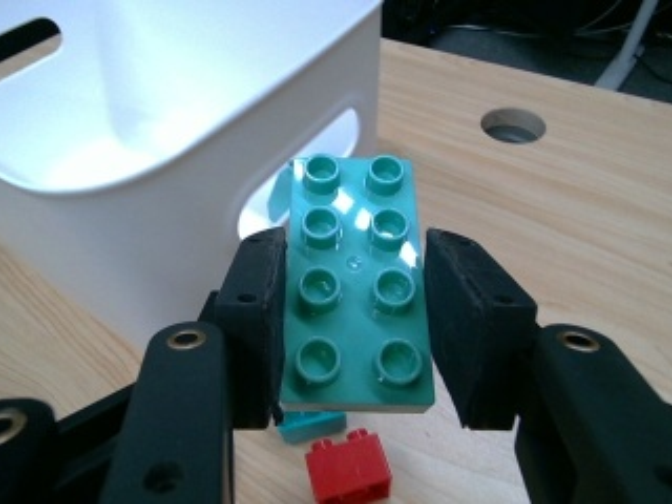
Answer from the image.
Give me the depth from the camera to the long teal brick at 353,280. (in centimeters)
11.6 cm
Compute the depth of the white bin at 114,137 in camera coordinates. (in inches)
14.9 in
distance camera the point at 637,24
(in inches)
56.4 in
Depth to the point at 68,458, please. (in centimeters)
6.0 cm
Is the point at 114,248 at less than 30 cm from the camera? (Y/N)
Y
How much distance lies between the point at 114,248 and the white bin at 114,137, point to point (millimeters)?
281 mm
